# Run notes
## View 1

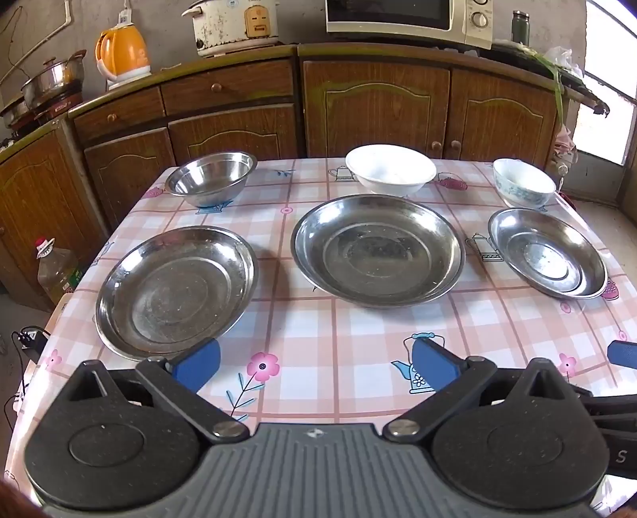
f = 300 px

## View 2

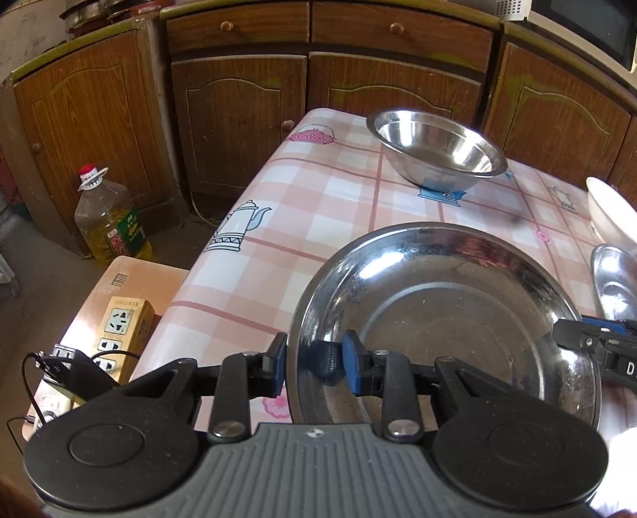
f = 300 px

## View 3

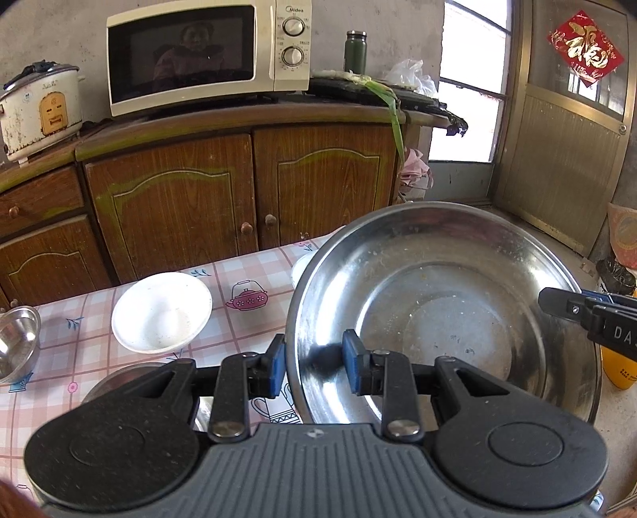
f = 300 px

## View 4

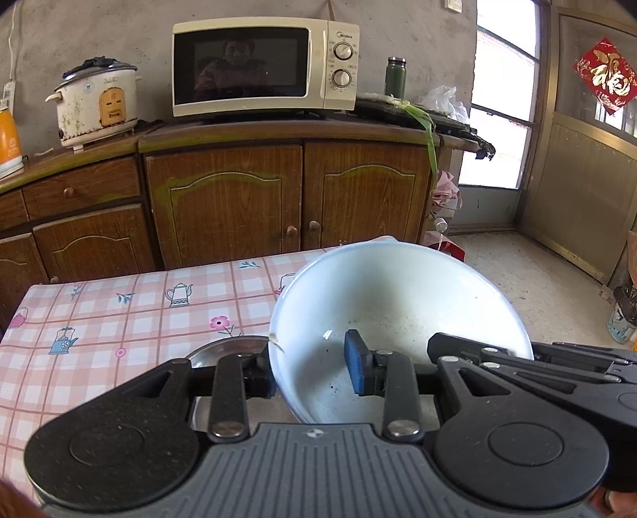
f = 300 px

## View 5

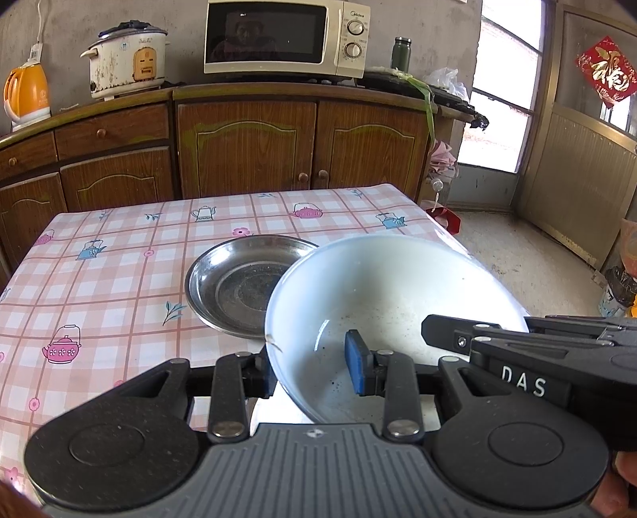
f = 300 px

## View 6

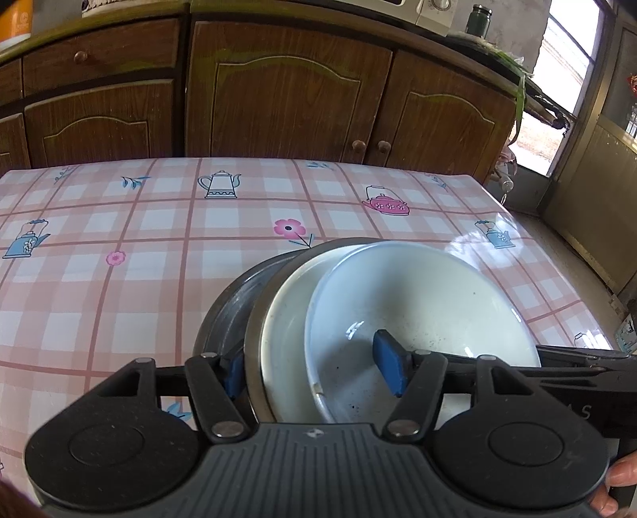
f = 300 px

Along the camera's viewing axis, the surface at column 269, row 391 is 4in out.
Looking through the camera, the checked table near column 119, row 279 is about 8in away.
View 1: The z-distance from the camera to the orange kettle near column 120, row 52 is 25in.
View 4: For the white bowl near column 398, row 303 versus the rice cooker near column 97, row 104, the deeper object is the rice cooker.
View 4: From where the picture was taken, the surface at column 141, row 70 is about 31in away.
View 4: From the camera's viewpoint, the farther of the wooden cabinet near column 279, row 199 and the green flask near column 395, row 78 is the green flask.
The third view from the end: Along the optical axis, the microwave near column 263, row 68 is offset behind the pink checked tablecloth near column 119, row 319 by 7in.
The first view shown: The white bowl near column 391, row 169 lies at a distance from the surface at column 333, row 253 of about 10in.
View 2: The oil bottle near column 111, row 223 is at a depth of 25in.
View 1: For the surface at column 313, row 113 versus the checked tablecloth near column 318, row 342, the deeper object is the surface at column 313, row 113.
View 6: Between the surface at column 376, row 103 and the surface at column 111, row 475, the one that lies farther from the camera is the surface at column 376, row 103.
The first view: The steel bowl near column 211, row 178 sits 21in from the camera.
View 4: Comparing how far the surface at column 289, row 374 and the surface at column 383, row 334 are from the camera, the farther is the surface at column 383, row 334.
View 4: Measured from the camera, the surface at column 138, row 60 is 30in away.
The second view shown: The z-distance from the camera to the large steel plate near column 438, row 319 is 7in.
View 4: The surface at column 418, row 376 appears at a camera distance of 4in.
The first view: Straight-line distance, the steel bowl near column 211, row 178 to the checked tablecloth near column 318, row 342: 16in.
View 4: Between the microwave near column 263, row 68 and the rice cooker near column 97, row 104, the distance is 18in.
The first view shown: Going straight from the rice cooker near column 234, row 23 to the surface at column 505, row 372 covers 38in.
